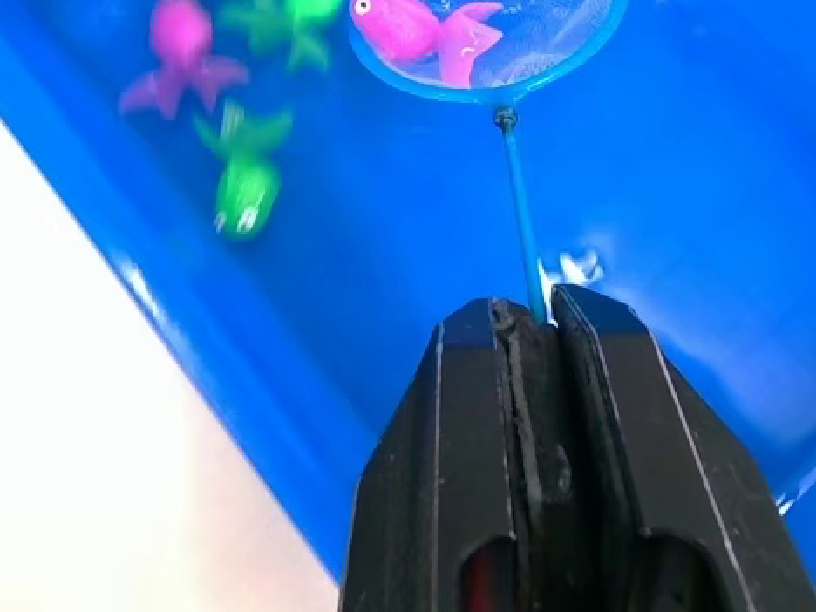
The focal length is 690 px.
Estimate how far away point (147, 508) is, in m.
0.177
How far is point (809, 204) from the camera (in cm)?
19.5
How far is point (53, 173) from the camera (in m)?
0.130
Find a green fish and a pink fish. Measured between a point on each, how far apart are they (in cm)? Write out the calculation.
Green fish: at (250, 182), depth: about 18.6 cm
Pink fish: at (401, 28), depth: about 18.0 cm
Difference across the image: about 5.8 cm
Depth difference = 18.6 - 18.0 = 0.6 cm
Straight-line distance = sqrt(difference across the image^2 + depth difference^2) = sqrt(5.8^2 + 0.6^2) = 5.8 cm
